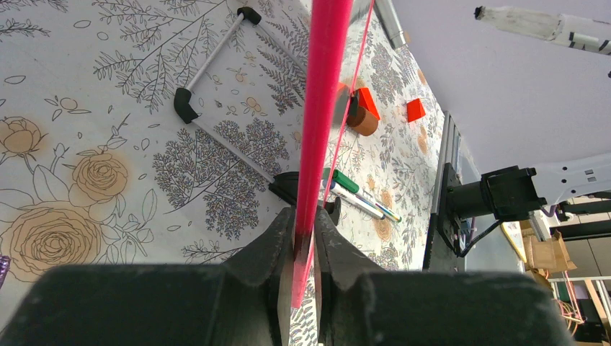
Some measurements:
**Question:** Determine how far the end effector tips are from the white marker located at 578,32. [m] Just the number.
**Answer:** 0.128

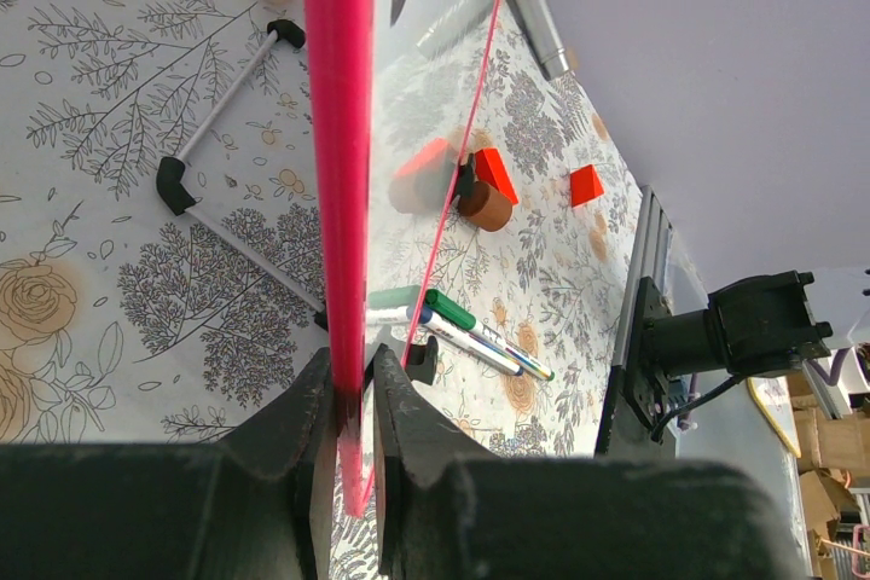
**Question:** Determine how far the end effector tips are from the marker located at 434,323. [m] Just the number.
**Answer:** 0.175

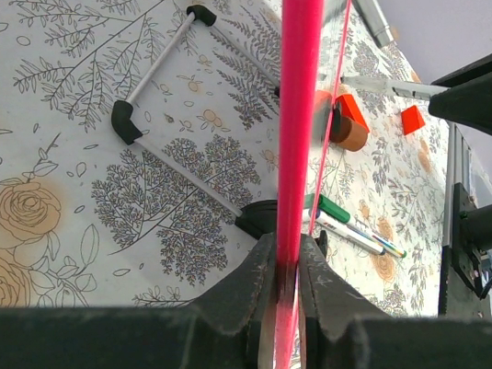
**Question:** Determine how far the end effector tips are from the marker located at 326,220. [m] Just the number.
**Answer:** 0.186

